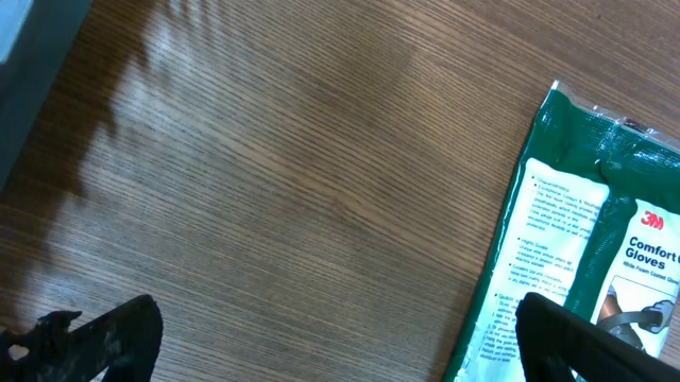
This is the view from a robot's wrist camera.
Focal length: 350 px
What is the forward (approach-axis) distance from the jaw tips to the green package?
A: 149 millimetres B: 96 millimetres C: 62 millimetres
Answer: B
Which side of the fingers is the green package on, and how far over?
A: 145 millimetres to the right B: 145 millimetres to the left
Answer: A
